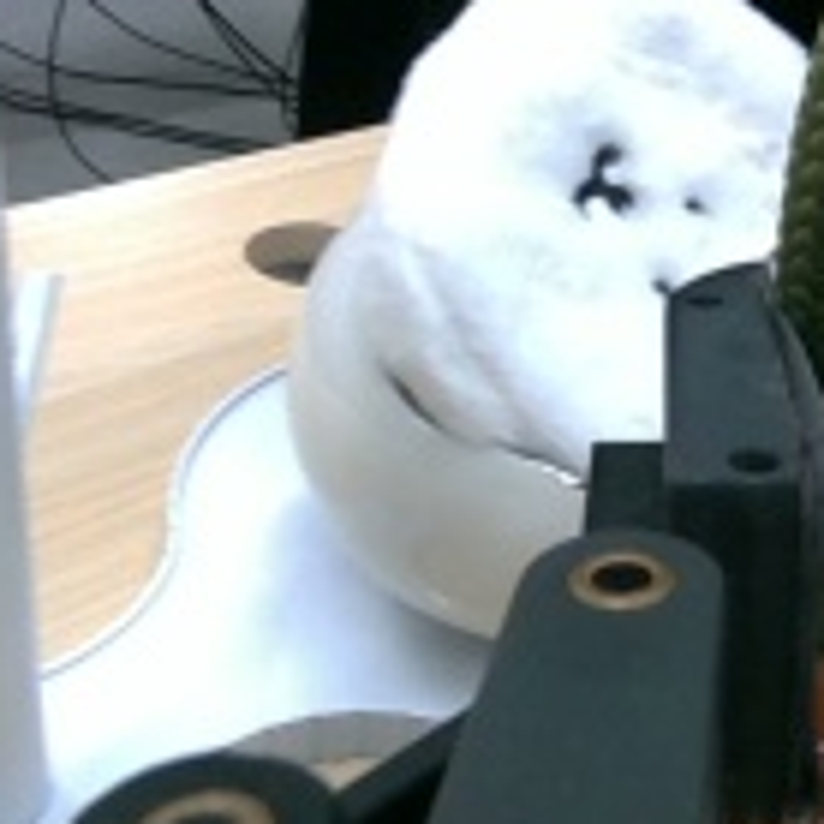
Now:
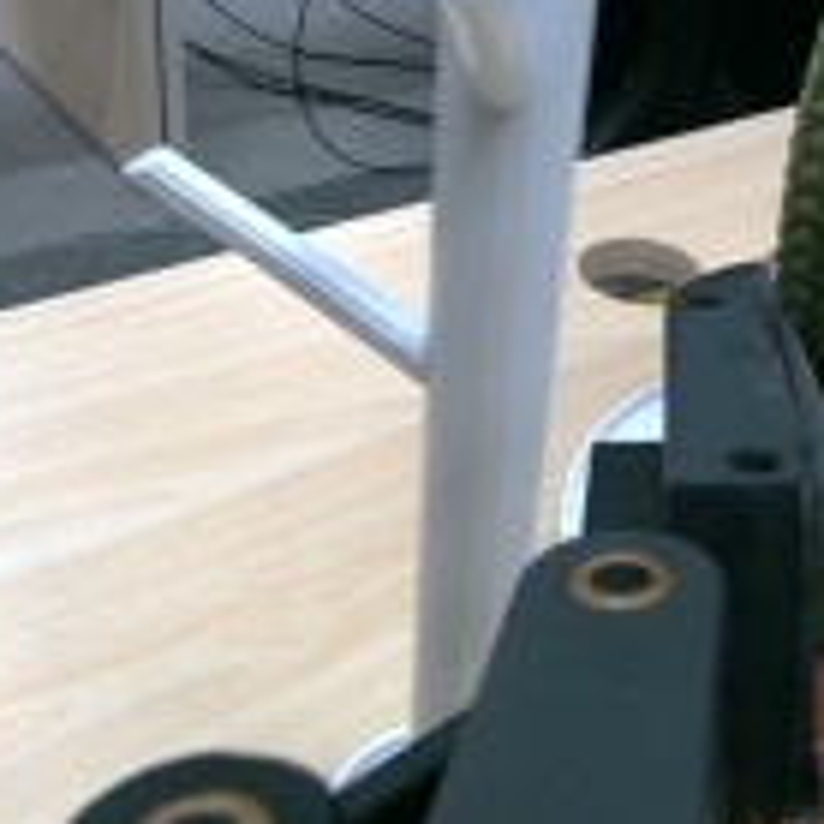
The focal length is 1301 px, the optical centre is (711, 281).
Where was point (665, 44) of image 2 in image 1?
hidden
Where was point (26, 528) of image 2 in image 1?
out of view
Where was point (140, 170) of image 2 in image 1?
out of view
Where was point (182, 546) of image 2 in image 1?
out of view
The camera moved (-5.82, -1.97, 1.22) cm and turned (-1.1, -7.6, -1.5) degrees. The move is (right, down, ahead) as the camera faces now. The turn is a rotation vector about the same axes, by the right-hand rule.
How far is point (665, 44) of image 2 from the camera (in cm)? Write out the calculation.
Match in image 1: hidden, so can't triangulate
Estimated depth: about 151.7 cm
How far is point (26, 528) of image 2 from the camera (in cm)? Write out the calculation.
Match in image 1: out of view, so can't triangulate
Estimated depth: about 34.0 cm
